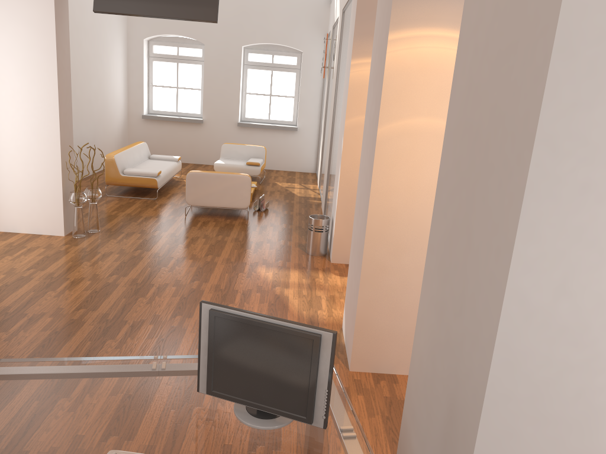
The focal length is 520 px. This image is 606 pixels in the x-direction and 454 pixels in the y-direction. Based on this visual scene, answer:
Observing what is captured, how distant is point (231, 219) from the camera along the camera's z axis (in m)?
7.52

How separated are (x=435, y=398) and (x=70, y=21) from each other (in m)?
8.82

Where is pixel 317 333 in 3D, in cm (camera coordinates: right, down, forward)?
(5, 36, 178)

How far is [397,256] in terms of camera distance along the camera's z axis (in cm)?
354

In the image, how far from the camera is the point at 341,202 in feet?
19.2

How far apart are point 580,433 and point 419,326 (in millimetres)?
703

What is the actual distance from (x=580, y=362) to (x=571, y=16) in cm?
79

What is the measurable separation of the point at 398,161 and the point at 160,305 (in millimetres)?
2470

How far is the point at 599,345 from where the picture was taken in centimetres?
125

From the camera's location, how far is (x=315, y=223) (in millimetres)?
6131

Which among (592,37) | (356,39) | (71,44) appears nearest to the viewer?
(592,37)

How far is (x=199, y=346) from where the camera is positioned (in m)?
1.97

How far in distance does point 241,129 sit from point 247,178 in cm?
465

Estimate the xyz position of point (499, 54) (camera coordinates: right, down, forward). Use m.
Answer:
(0.51, -0.45, 1.36)

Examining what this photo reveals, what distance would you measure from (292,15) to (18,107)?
270 inches

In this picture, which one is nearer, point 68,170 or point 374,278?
point 374,278

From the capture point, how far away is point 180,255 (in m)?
5.87

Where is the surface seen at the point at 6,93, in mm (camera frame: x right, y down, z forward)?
(-3250, -1471, 5758)

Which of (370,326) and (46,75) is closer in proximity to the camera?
(370,326)

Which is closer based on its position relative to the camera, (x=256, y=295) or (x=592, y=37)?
(x=592, y=37)

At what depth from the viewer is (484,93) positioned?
1.45 meters

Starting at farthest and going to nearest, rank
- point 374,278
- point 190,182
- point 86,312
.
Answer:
point 190,182 → point 86,312 → point 374,278

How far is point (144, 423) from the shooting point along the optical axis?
188 cm
